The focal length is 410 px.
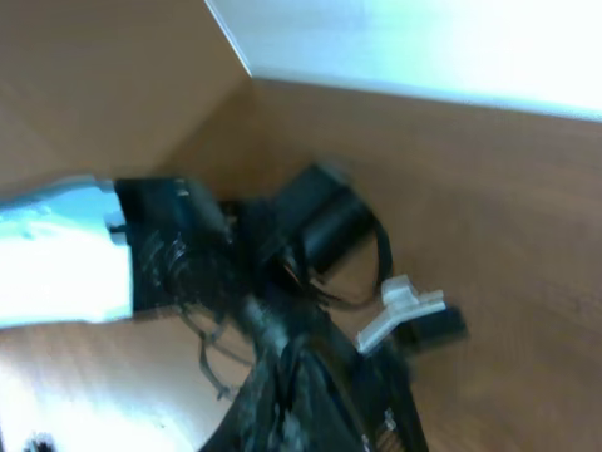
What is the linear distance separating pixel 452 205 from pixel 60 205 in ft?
1.44

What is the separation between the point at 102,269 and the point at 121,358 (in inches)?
18.22

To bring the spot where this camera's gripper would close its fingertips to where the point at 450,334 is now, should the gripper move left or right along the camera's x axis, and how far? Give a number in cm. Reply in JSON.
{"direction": "right", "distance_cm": 10.8}

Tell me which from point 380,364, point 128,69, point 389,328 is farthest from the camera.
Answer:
point 128,69

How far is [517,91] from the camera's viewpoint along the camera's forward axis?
1.780 ft

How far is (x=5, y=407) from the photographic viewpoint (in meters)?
0.63

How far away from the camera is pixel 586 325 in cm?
36.9

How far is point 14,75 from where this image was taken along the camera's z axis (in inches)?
27.08

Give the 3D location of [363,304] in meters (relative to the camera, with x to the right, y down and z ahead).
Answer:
(0.072, 0.091, 0.476)

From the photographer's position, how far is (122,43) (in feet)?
2.57

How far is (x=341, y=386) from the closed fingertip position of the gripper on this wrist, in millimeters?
164

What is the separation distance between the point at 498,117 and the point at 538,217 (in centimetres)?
18.4

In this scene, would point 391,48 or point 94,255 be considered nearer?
point 94,255

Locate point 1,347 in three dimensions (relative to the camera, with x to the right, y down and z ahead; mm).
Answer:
(-556, 225, 734)

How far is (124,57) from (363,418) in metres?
0.81

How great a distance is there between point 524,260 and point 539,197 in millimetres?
86

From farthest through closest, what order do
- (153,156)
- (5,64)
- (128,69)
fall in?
(153,156) > (128,69) > (5,64)

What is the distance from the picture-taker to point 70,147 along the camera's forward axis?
78.1cm

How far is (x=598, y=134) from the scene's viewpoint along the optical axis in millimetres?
484

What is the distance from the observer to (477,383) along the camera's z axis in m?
0.38

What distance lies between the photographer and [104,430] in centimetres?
52.0

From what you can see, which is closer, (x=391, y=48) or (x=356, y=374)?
(x=356, y=374)

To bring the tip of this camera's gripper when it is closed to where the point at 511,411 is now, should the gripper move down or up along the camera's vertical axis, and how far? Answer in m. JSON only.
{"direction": "down", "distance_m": 0.124}

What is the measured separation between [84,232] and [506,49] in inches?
20.75

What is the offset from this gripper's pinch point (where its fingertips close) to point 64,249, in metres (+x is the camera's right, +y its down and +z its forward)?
(-0.105, -0.024, 0.087)

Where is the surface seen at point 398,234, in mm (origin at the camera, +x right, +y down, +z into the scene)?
(122, 10, 517)

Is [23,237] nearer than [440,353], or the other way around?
[23,237]
